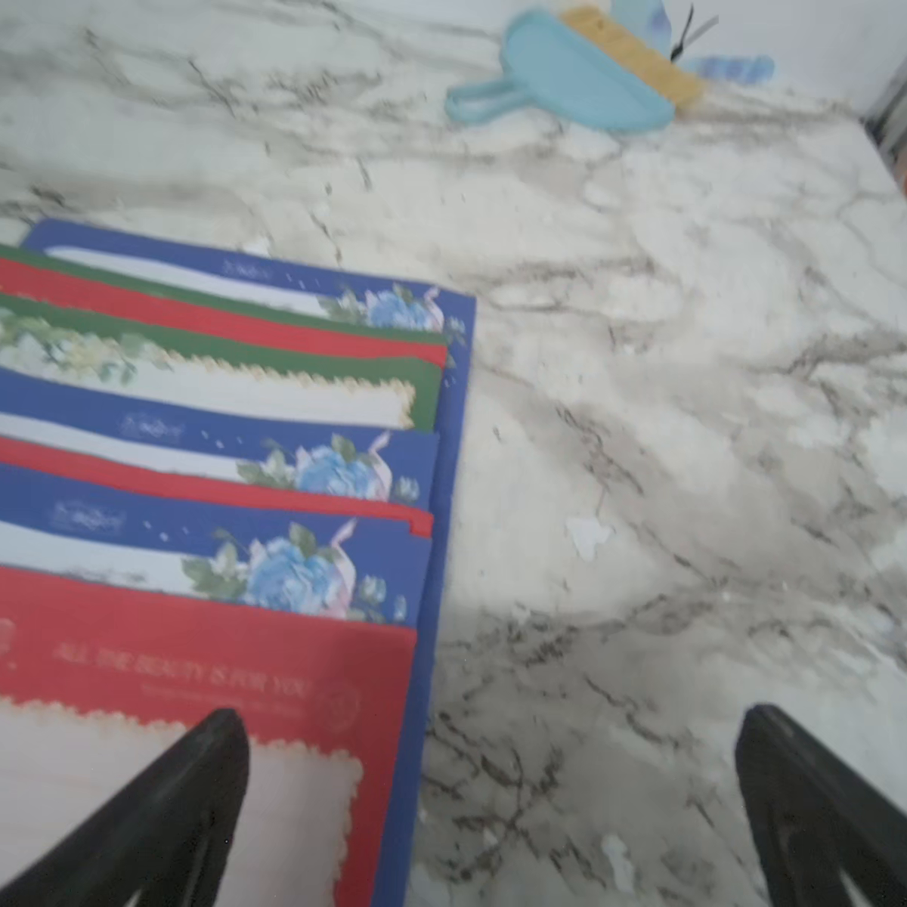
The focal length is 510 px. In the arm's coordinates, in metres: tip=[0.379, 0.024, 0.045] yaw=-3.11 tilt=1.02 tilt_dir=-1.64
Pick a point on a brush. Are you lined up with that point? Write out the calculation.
Brush: at (576, 78)
Spot straight below the gripper: (455, 751)
Gap right in the image ≈ 0.058 m
Gap up in the image ≈ 0.325 m
Image right, in the arm's axes = (cos(yaw), sin(yaw)) = (cos(-3.11), sin(-3.11)) = (-1.000, -0.032)
Image up, in the arm's axes = (-sin(yaw), cos(yaw)) = (0.032, -1.000)
Move = gap right × image right + gap up × image up = 0.058 × (-1.000, -0.032) + 0.325 × (0.032, -1.000) = (-0.048, -0.327) m
Target = tip + move = (0.379, 0.024) + (-0.048, -0.327) = (0.331, -0.303) m
Length of the move = √((-0.048)² + (-0.327)²) = 0.331 m
Lined up (within 0.02 m)? 0.331 ≥ 0.02, so no
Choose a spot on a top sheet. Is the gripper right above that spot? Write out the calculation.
Top sheet: at (160, 681)
Spot straight below the gripper: (455, 751)
Gap right in the image ≈ -0.075 m
Gap up in the image ≈ 0.013 m
Image right, in the arm's axes = (cos(yaw), sin(yaw)) = (cos(-3.11), sin(-3.11)) = (-1.000, -0.032)
Image up, in the arm's axes = (-sin(yaw), cos(yaw)) = (0.032, -1.000)
Move = gap right × image right + gap up × image up = -0.075 × (-1.000, -0.032) + 0.013 × (0.032, -1.000) = (0.075, -0.011) m
Target = tip + move = (0.379, 0.024) + (0.075, -0.011) = (0.454, 0.013) m
Length of the move = √(0.075² + (-0.011)²) = 0.076 m
Lined up (within 0.02 m)? 0.076 ≥ 0.02, so no
